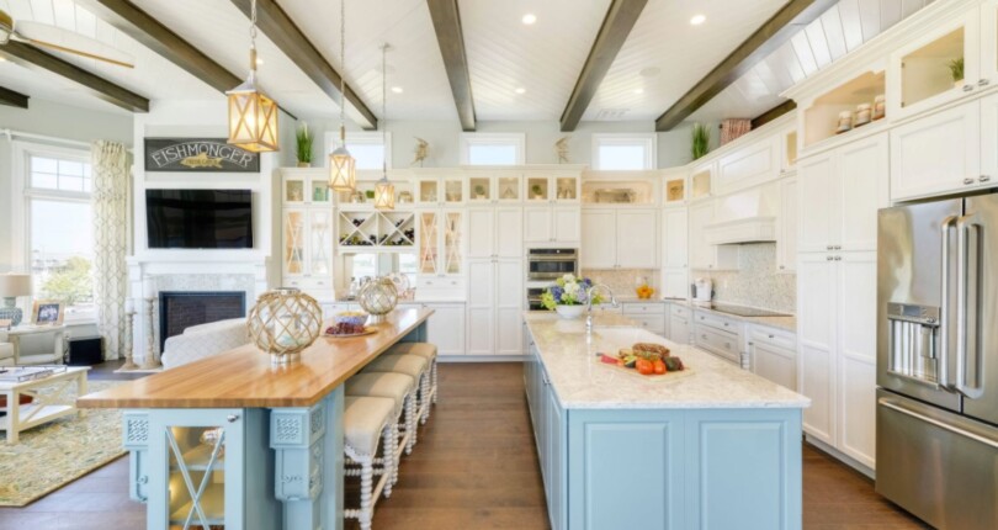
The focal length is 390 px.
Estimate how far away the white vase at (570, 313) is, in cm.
338.1
